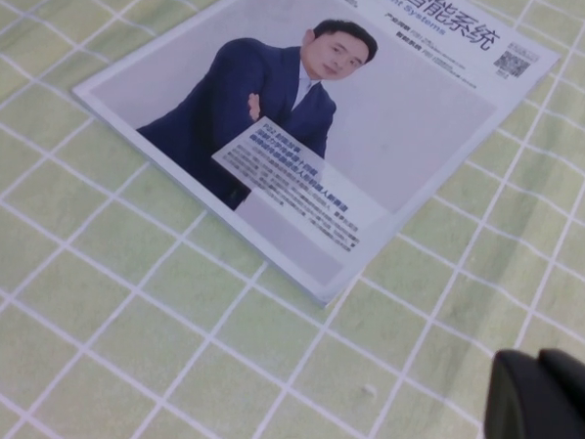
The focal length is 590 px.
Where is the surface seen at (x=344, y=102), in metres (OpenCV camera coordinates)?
(0.037, -0.082, 0.413)

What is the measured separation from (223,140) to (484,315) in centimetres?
19.3

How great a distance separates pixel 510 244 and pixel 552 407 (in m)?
0.30

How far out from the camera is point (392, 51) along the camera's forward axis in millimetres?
450

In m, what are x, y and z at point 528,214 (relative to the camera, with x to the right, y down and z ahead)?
(0.154, -0.003, 0.385)

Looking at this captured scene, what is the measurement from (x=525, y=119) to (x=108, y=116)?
0.29 m

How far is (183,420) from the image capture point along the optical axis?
0.938ft

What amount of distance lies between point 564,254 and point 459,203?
0.236 feet

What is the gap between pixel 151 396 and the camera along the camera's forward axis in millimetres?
290

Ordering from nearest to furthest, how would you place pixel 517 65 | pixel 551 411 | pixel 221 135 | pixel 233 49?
pixel 551 411 < pixel 221 135 < pixel 233 49 < pixel 517 65

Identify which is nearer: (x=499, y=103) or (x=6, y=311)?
(x=6, y=311)

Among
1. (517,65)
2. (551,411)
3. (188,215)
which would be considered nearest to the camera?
(551,411)

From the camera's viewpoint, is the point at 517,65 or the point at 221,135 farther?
the point at 517,65

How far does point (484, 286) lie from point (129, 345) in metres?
0.21

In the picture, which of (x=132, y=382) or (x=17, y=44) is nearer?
(x=132, y=382)

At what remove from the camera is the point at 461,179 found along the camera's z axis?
0.39 meters

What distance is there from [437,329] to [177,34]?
0.27m

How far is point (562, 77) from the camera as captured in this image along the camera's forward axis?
46.2cm

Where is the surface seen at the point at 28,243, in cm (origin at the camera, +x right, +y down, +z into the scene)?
(-14.4, 1.4, 32.5)

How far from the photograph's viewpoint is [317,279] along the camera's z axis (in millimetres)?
337

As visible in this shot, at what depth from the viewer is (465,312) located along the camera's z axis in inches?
13.37

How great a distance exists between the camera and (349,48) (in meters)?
0.44

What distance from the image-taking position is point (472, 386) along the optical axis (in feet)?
1.04
